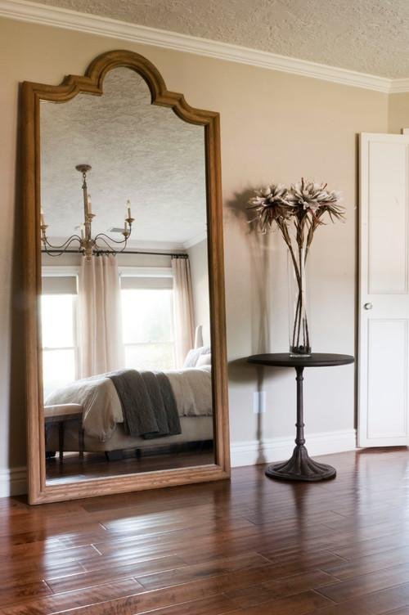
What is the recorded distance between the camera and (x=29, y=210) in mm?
2848

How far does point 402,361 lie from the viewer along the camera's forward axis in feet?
12.6

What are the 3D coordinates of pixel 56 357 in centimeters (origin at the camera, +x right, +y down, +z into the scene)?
(-76, 26, 291)

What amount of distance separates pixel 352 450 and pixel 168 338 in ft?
5.02

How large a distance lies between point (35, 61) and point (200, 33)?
940 mm

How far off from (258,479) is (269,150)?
1.96 meters

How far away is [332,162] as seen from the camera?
372 centimetres

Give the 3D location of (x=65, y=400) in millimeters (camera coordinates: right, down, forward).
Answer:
(-708, 474, 2902)

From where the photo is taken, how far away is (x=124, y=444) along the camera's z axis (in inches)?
118

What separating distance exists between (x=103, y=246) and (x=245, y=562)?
1738 mm

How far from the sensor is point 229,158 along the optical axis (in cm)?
339

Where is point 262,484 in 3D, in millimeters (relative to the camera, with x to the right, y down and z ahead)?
(312, 944, 3031)

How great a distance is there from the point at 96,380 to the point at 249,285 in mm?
1106

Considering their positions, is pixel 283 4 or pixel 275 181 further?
pixel 275 181

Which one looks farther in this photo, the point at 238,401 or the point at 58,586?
the point at 238,401

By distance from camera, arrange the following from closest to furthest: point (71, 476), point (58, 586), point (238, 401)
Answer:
point (58, 586) → point (71, 476) → point (238, 401)

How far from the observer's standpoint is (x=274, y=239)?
3529mm

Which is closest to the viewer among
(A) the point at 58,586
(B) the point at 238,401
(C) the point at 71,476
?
(A) the point at 58,586

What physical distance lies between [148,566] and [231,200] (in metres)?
2.11

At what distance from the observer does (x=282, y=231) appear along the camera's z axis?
130 inches

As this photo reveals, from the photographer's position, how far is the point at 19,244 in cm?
291

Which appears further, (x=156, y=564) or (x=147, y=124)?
(x=147, y=124)

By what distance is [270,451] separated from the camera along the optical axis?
3.50 m
